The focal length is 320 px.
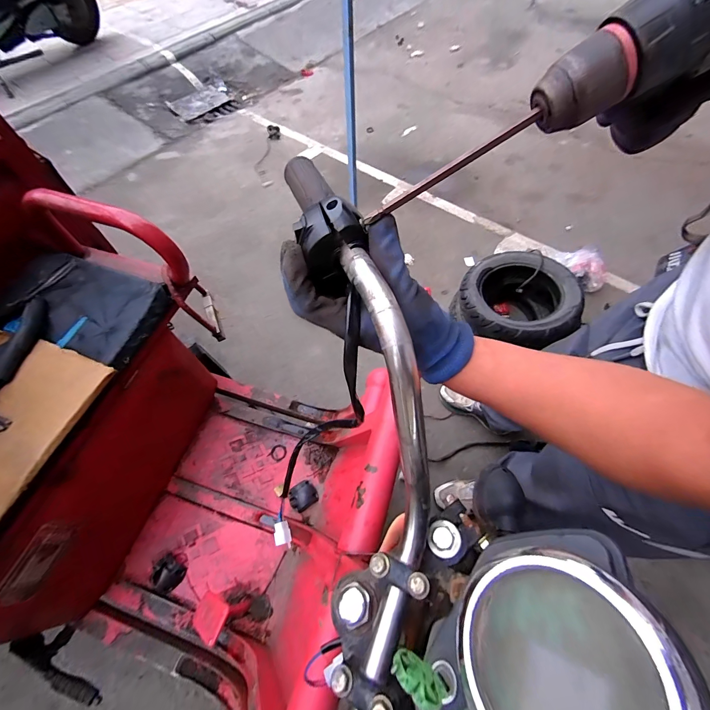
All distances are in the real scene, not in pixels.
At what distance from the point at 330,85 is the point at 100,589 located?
103.33 inches

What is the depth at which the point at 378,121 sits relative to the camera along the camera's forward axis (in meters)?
1.855

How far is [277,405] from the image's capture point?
35.40 inches

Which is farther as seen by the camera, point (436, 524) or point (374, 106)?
point (374, 106)

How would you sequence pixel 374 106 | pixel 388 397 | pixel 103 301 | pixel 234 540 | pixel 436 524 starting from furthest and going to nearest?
pixel 374 106 → pixel 234 540 → pixel 103 301 → pixel 388 397 → pixel 436 524

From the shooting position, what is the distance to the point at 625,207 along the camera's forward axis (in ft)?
4.471

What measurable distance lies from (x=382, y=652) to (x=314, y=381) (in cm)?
97.4

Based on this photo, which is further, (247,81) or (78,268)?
(247,81)

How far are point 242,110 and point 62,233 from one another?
1742 millimetres

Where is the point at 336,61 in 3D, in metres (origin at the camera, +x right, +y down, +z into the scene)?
(-0.122, -1.947, 2.150)

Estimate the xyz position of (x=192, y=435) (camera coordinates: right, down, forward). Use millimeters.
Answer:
(-418, 207, 836)

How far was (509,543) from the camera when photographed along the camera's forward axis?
20.7cm

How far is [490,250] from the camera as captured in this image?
1.413 metres

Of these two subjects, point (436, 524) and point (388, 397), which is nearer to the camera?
point (436, 524)

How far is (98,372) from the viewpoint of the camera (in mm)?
550

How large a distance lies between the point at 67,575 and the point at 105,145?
2.031m

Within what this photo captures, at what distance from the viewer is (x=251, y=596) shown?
2.177 ft

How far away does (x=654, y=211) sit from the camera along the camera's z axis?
133.2cm

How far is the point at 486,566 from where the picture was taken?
203 millimetres

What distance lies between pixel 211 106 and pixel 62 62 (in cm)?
79.7

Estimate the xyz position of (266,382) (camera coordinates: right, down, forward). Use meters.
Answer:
(-0.320, 0.100, 1.168)

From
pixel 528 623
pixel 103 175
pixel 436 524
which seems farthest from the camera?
pixel 103 175

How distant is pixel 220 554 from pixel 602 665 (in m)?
0.764
